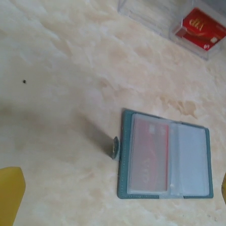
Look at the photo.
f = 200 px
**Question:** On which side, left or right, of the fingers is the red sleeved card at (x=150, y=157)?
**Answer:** right

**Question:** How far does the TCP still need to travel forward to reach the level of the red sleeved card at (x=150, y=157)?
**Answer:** 0.124 m

